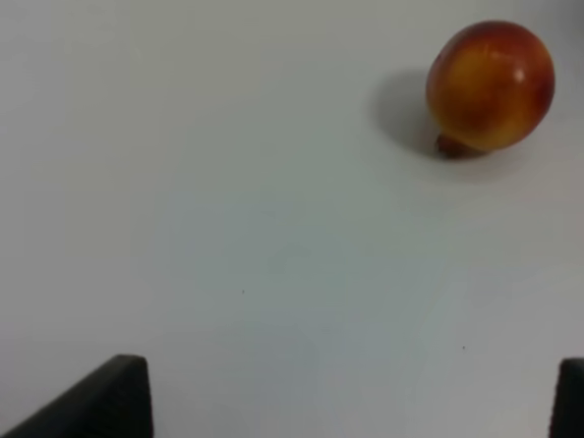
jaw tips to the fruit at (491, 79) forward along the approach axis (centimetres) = 26.3
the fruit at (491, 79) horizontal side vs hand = right
